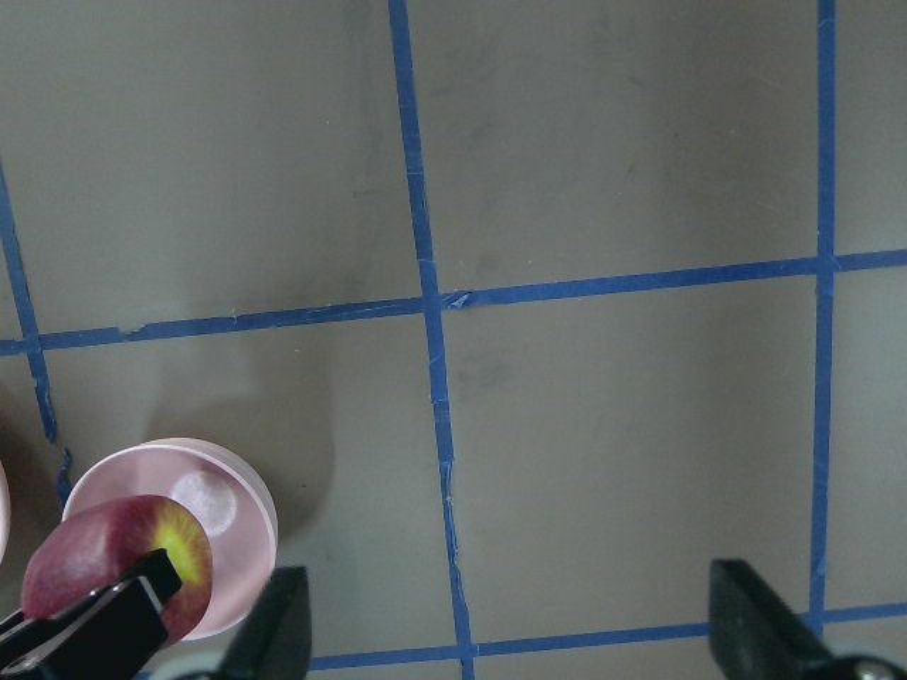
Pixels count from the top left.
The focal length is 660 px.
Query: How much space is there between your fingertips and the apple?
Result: 231 mm
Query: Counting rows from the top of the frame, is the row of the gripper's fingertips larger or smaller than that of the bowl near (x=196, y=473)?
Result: larger
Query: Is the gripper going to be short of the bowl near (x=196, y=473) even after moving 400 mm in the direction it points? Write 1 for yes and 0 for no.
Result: 0
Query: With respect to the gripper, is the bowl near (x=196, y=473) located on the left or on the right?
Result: left
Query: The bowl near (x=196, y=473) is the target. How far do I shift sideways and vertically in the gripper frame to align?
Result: 178 mm to the left / 51 mm down
